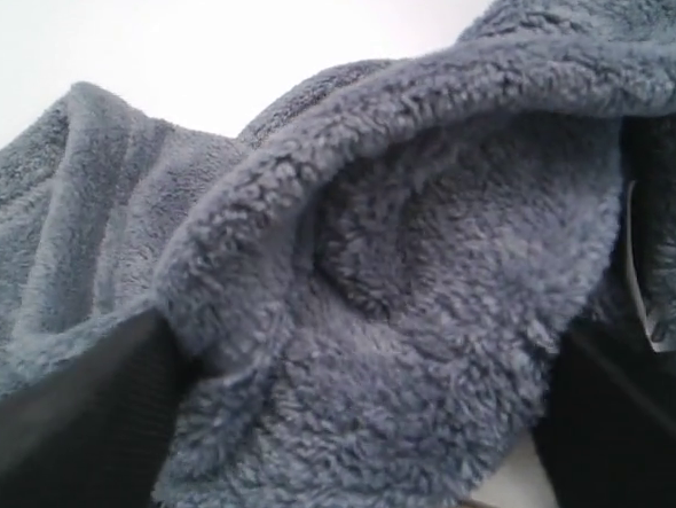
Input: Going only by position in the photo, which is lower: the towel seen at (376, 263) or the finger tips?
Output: the finger tips
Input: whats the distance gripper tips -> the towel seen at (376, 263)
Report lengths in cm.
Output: 3.3
